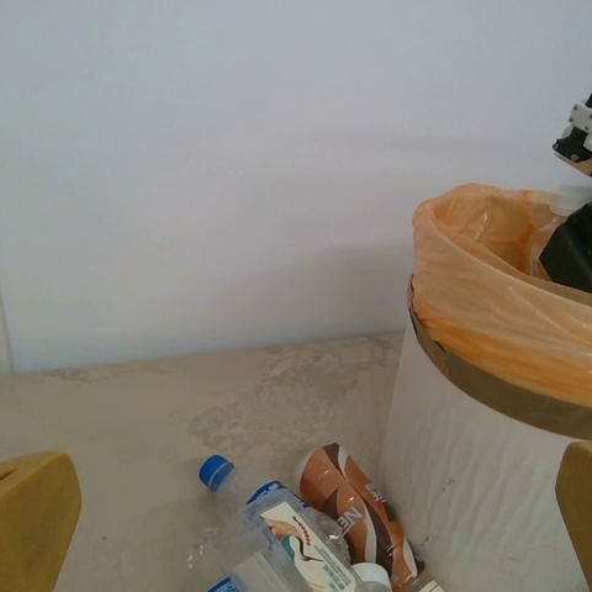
Camera view: the orange bag @ <559, 342> left or right of the gripper? -> Right
how much do we shift the wrist sideways to center the fingers on the bottle @ <332, 481> -> 0.7 inches to the right
How far in front of the tool tip does the bottle @ <332, 481> sit along the approach axis, ignoring sideways offset? -> 9.8 inches
In the direction the gripper is pointing, how far off is the orange bag @ <559, 342>? -> 6.5 inches
